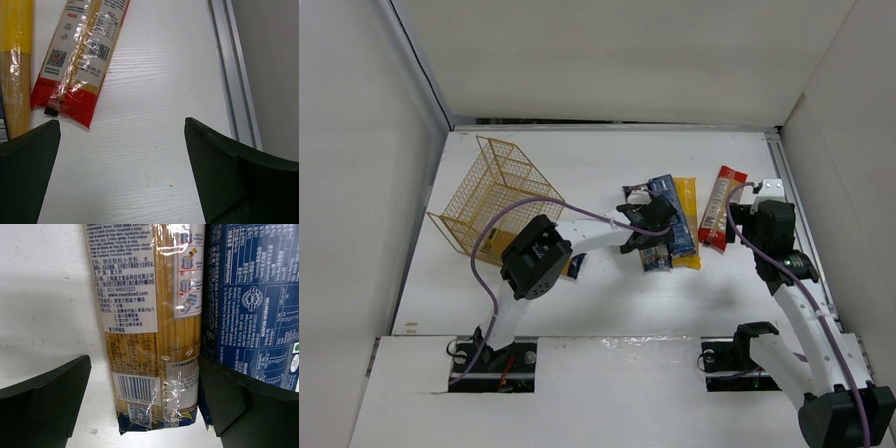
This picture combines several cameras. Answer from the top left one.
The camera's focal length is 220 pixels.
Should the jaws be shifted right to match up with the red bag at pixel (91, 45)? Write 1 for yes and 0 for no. 0
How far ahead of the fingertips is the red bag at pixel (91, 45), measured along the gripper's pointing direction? The along-axis distance from the fingertips to the red bag at pixel (91, 45) works out to 6.1 in.
